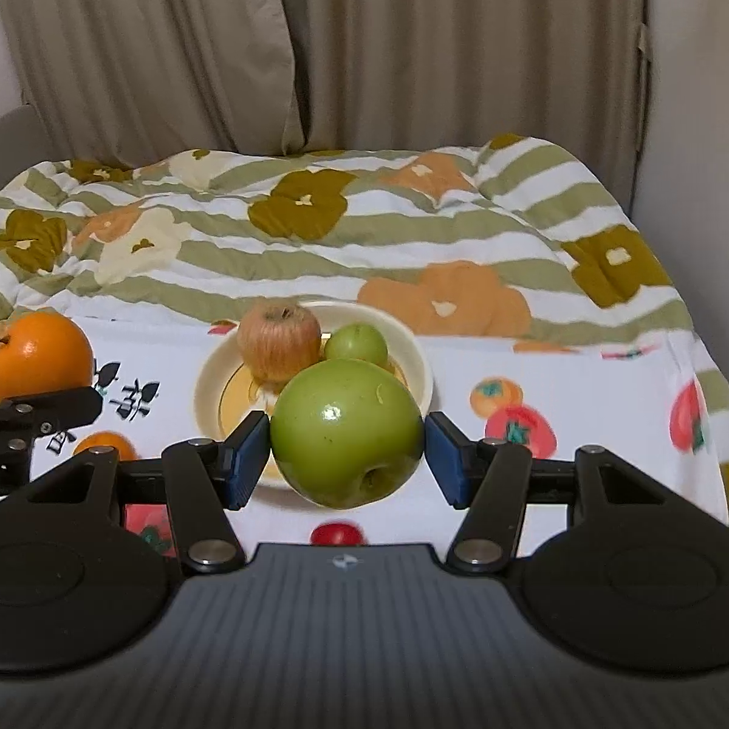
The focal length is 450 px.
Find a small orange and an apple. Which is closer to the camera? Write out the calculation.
Small orange: pixel (44, 354), depth ~ 17.0 cm
Apple: pixel (344, 426), depth ~ 12.1 cm
Compare the depths: 12.1 < 17.0
Closer to the camera: apple
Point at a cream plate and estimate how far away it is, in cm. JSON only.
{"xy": [226, 390], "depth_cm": 39.3}
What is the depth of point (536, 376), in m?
0.38
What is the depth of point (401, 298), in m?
0.76
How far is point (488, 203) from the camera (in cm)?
94.8
